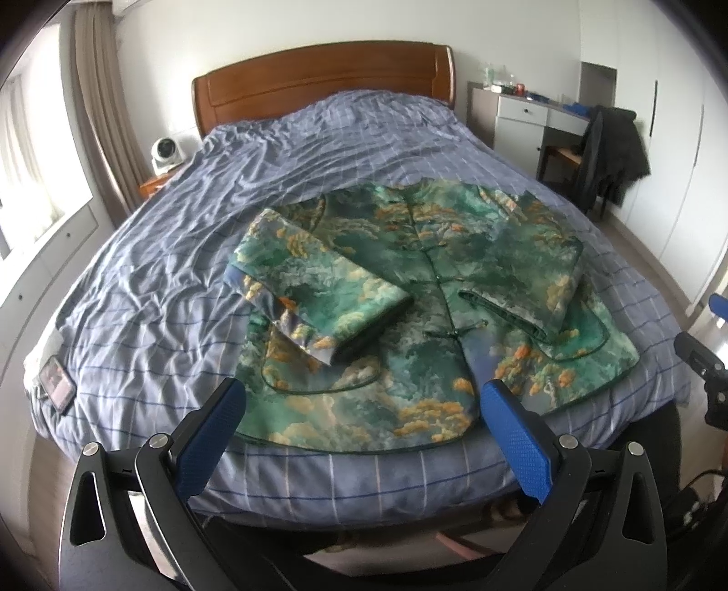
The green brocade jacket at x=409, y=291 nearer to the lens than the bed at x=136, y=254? yep
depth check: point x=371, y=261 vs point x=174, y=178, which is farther point x=174, y=178
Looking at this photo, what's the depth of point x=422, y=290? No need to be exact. roughly 38 centimeters
